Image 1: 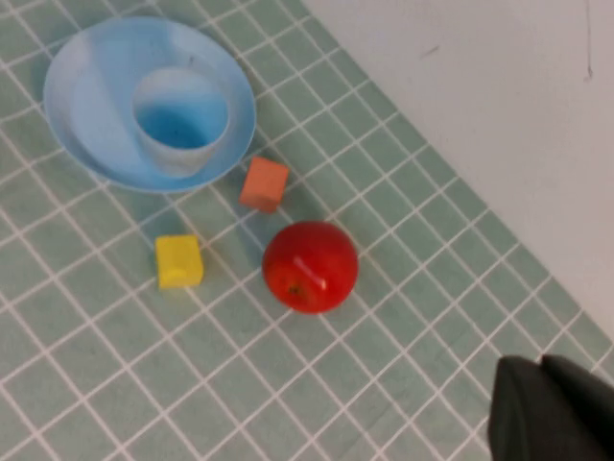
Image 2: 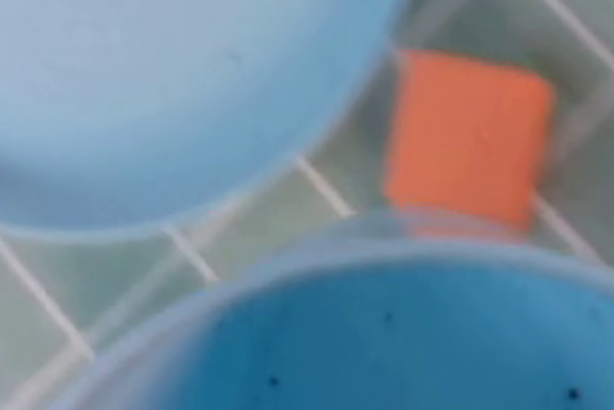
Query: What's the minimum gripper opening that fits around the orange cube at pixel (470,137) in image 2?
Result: Approximately 4.0 centimetres
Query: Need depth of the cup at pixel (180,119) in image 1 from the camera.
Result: Approximately 56.3 centimetres
